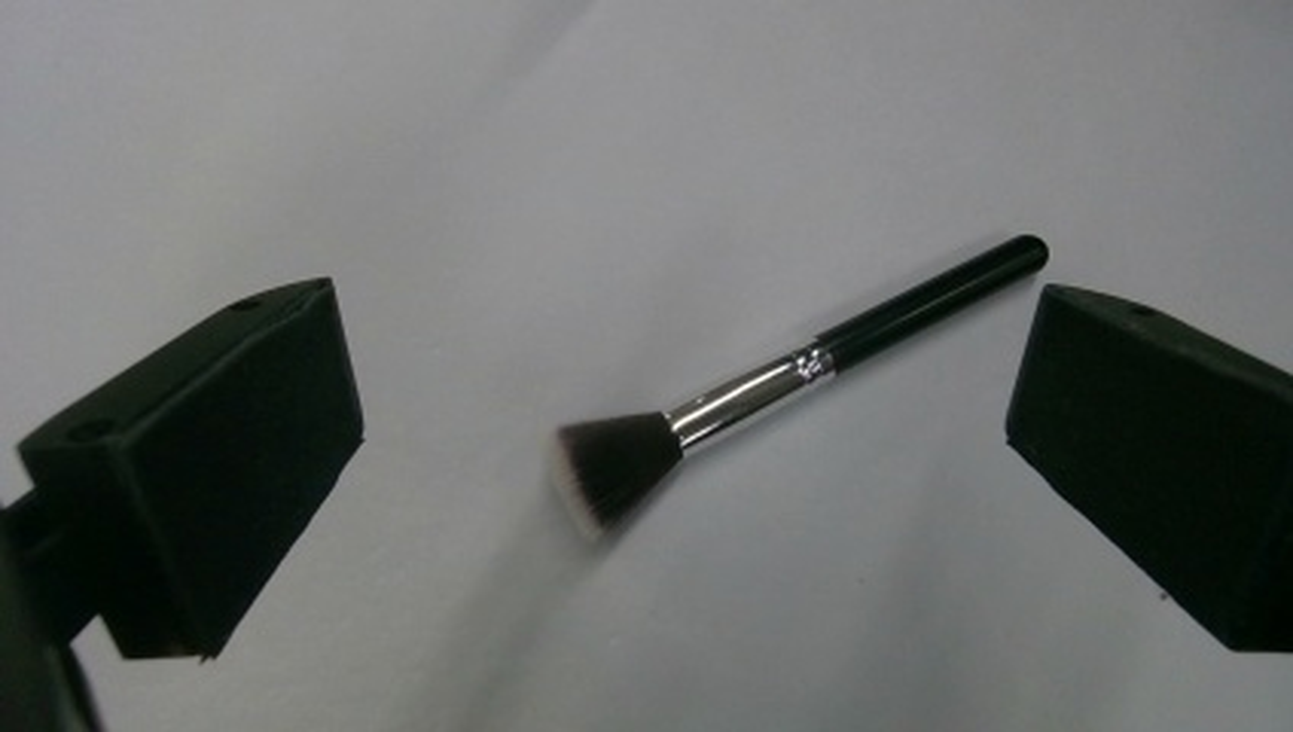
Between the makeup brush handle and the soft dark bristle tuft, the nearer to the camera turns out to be the soft dark bristle tuft.
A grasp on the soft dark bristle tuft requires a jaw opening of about 29 millimeters.
